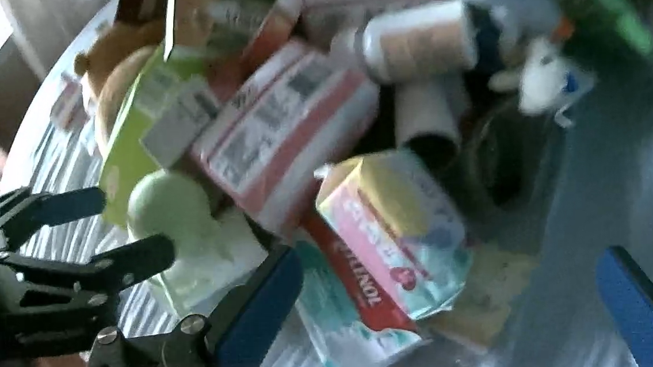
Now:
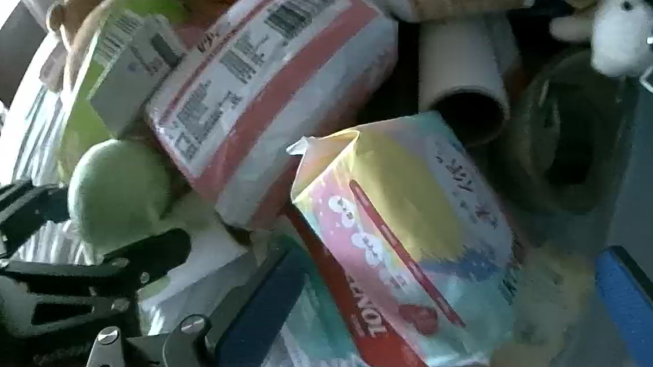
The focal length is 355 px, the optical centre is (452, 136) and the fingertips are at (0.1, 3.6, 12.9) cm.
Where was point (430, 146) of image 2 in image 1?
[407, 172]
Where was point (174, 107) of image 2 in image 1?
[219, 147]
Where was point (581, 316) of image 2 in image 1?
[524, 290]
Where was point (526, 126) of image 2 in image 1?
[474, 155]
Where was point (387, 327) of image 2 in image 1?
[382, 295]
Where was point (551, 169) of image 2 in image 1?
[494, 185]
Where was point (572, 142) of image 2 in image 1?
[509, 162]
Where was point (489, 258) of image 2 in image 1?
[447, 238]
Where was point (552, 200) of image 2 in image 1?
[495, 207]
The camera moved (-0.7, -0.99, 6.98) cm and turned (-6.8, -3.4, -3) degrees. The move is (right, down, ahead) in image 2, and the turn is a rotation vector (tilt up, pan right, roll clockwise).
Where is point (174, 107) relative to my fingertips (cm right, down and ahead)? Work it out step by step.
In image 1: (219, 147)
Lens distortion: too large to triangulate
Depth by eye ≈ 12.5 cm
Right of the camera ≈ -12.8 cm
Down from the camera ≈ -1.3 cm
From the fingertips = (right, down, depth) − fingertips = (-12.8, -1.3, 12.5) − (0.1, 3.6, 12.9) = (-12.9, -4.9, -0.4) cm
Would the fingertips close on that exact spot? no
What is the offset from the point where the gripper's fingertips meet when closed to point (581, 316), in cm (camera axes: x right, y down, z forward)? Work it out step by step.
In image 1: (524, 290)
Lens distortion: too large to triangulate
Depth by eye ≈ 14.6 cm
Right of the camera ≈ 6.2 cm
Down from the camera ≈ 8.7 cm
From the fingertips = (right, down, depth) − fingertips = (6.2, 8.7, 14.6) − (0.1, 3.6, 12.9) = (6.1, 5.1, 1.7) cm
Would the fingertips close on that exact spot? no
